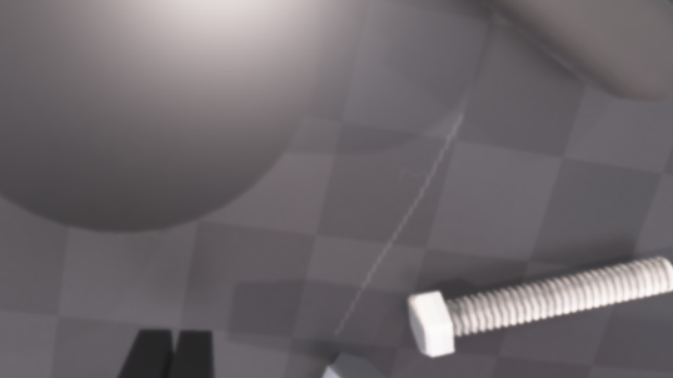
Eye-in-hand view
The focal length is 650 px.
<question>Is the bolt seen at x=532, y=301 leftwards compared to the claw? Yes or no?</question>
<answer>no</answer>
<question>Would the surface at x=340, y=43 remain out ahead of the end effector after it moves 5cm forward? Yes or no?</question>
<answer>no</answer>
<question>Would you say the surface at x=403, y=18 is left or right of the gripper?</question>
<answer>Relative to my fingers, the surface at x=403, y=18 is on my right.</answer>
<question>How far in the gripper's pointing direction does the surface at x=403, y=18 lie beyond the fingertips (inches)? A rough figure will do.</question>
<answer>Ignoring sideways offset, the surface at x=403, y=18 is ahead of the fingertips along the approach axis by 1in.</answer>
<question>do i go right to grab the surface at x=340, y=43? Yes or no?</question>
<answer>yes</answer>
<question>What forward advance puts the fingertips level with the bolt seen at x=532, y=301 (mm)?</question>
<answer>The bolt seen at x=532, y=301 lies ahead of the gripper tips, along the gripper axis, by 16mm.</answer>
